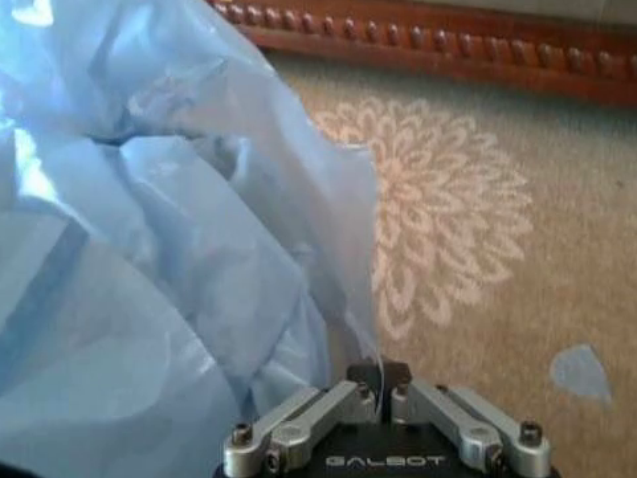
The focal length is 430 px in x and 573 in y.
Of the spot at 617,113 and the spot at 477,362, is the latter farther from the camera? Write 1 for yes and 0 for no. 0
Along the viewing direction, how far away is the spot at 506,121? Report lengths in cm. Roughly is fine. Number only. 74
What depth does the camera see the spot at 556,126 at? Report lengths in cm. Roughly is fine. Number only. 71
Any idea how far the spot at 538,111 is from the spot at 506,121? Report lengths in cm. Roughly is fine. Number only. 6
How far off is the spot at 519,400 from whoever took this picture? Report lengths in cm. Roughly is fine. Number only. 43
How far back from the lens is the spot at 538,111? Report lengths in cm. Roughly is fine. Number only. 74
